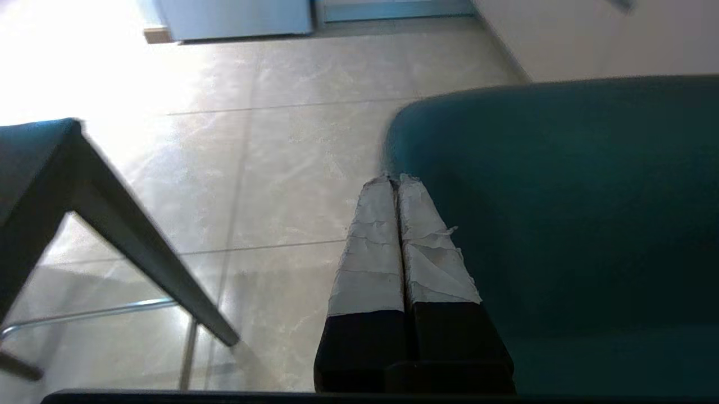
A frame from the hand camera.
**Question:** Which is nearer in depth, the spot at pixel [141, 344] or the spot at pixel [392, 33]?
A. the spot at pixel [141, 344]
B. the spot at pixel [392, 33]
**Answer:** A. the spot at pixel [141, 344]

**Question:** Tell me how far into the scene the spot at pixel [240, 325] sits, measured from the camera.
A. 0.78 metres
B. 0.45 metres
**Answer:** A. 0.78 metres

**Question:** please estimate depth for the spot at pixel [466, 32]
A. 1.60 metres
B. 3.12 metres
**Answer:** A. 1.60 metres

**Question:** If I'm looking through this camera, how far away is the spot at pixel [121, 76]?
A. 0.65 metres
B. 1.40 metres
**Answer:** B. 1.40 metres

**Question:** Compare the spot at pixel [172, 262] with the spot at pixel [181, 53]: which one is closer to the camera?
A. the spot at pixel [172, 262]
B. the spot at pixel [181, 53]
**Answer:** A. the spot at pixel [172, 262]

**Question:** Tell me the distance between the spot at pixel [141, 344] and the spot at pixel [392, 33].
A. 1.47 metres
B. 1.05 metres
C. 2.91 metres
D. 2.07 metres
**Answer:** A. 1.47 metres

